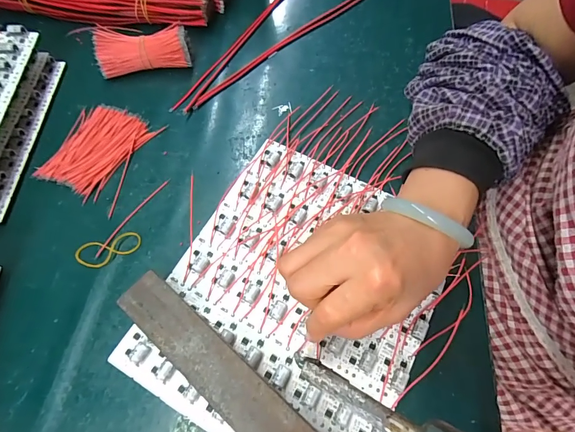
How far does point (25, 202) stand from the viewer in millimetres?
330

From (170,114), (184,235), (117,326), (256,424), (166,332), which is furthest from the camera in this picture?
(170,114)

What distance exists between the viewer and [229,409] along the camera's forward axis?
23.1cm

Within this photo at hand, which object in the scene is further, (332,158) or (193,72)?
(193,72)

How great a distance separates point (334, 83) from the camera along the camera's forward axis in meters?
0.383

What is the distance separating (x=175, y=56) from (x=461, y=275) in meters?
0.361

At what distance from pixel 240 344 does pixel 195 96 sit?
0.264 meters

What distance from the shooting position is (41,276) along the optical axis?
0.299 metres

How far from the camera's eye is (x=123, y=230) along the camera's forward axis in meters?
0.317

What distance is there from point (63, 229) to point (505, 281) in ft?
1.351

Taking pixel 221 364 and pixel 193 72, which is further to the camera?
pixel 193 72

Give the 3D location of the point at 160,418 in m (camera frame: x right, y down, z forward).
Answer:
(-0.092, 0.147, 0.252)

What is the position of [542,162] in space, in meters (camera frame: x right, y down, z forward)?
(0.233, -0.049, 0.317)

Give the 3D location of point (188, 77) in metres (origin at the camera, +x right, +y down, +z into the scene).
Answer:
(-0.113, -0.159, 0.398)

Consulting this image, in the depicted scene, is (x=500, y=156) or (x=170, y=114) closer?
(x=500, y=156)

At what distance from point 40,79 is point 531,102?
1.590ft

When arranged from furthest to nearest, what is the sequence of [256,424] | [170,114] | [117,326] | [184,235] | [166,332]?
[170,114]
[184,235]
[117,326]
[166,332]
[256,424]

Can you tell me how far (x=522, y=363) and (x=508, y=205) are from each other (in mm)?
141

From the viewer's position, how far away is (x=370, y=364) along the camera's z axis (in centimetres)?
25.4

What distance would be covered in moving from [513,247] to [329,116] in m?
0.213

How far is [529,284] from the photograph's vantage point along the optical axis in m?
0.304

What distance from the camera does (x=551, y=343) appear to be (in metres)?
0.302

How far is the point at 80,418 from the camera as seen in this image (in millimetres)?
252
